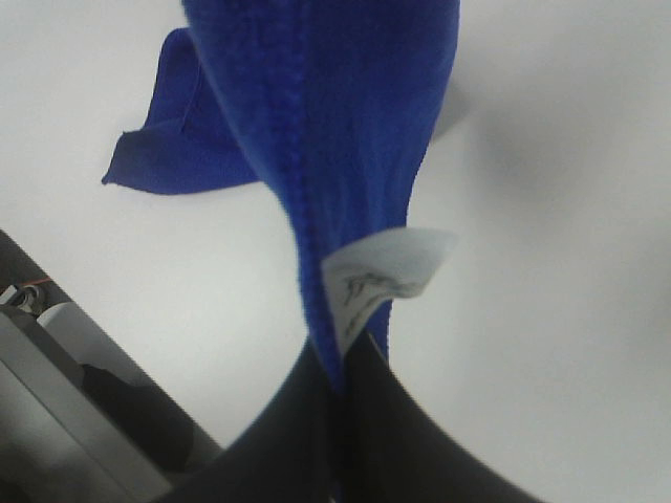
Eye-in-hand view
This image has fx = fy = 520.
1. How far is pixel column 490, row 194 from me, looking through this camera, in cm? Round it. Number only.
36
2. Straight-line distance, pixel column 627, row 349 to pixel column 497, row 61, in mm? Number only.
209
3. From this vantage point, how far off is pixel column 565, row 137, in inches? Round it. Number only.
14
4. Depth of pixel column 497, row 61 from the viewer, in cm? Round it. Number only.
37
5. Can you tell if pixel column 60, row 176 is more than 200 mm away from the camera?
Yes
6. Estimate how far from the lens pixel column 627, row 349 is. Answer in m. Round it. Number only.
0.34
